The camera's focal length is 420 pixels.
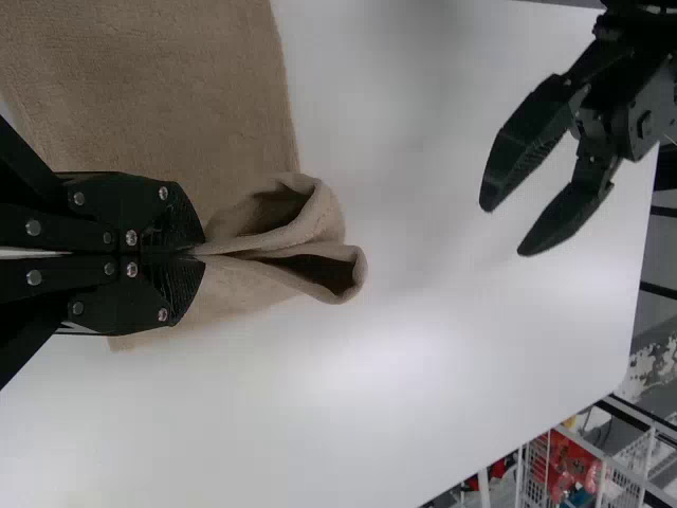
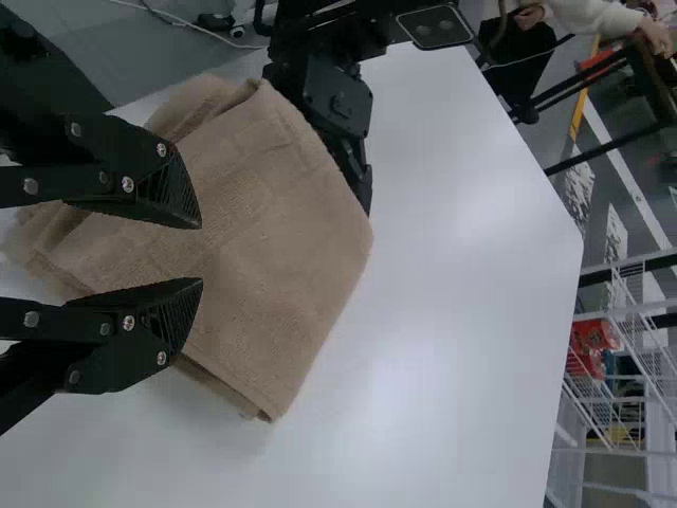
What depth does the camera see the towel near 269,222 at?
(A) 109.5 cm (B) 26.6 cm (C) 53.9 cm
(B)
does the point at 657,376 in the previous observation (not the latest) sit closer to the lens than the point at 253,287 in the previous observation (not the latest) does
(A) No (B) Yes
(A)
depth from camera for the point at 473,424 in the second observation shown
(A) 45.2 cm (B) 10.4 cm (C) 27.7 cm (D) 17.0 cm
(A)
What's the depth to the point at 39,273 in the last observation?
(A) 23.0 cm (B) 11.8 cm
(A)
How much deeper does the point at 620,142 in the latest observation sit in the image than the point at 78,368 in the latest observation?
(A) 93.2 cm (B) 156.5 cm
(B)
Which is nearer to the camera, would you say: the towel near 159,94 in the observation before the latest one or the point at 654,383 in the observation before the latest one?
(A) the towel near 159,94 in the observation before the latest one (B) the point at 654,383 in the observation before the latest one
(A)
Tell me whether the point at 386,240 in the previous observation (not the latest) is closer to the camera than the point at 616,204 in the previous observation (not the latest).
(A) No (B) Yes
(B)
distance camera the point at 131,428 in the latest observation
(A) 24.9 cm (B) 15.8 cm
(A)
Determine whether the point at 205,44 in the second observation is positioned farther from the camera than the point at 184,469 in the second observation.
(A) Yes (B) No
(A)
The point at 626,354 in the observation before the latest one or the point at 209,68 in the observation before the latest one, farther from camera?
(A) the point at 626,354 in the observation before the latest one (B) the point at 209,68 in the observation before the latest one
(A)
